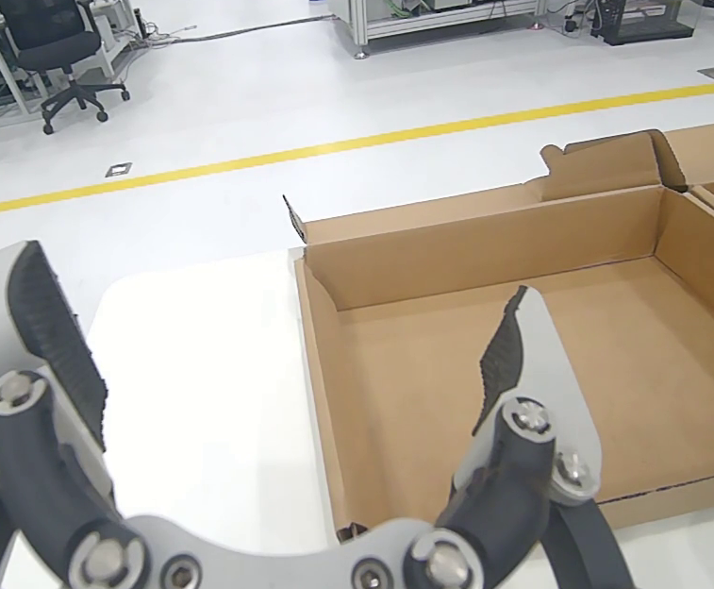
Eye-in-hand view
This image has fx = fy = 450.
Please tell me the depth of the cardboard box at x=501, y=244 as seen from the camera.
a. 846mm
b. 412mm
b. 412mm
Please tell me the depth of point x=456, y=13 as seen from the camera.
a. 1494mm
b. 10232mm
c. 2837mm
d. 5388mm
c. 2837mm
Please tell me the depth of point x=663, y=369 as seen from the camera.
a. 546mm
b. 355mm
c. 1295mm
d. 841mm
b. 355mm
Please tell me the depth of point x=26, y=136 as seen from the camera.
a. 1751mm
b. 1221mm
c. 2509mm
c. 2509mm
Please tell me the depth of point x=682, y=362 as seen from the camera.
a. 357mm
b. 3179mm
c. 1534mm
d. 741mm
a. 357mm
